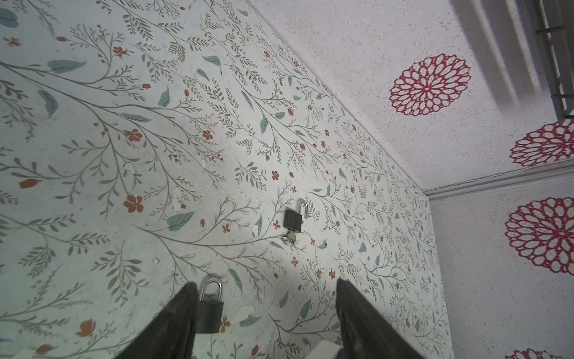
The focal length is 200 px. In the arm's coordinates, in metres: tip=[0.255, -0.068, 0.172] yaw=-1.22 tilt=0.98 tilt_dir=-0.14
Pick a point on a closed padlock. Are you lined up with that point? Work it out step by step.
Closed padlock: at (212, 313)
Going straight down, the gripper lands at: (179, 274)
Offset right in the picture ≈ 0.038 m
Offset up in the picture ≈ -0.039 m
Picture right, in the arm's axes = (cos(yaw), sin(yaw)) = (cos(-1.22), sin(-1.22)) = (0.344, -0.939)
Picture up, in the arm's axes = (-sin(yaw), cos(yaw)) = (0.939, 0.344)
Move = offset right * picture right + offset up * picture up = 0.038 * (0.344, -0.939) + (-0.039) * (0.939, 0.344) = (-0.024, -0.049) m
New position = tip + move = (0.255, -0.068) + (-0.024, -0.049) = (0.231, -0.117) m
Length of the move = sqrt((-0.024)^2 + (-0.049)^2) = 0.055 m
Lined up (within 0.02 m)? 0.055 >= 0.02, so no
